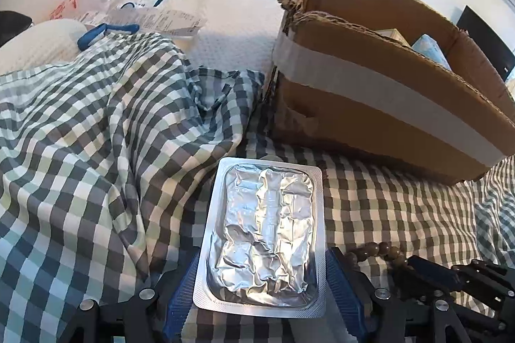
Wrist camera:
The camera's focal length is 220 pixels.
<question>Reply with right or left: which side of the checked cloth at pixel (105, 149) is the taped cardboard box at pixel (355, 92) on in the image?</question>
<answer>right</answer>
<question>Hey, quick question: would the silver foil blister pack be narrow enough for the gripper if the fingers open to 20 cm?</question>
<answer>Yes.</answer>
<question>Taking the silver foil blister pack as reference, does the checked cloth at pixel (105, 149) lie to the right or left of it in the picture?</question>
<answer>left</answer>
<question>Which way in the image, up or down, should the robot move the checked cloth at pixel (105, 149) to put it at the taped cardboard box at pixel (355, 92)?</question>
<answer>up</answer>
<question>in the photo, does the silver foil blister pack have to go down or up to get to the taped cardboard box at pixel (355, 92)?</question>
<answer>up</answer>
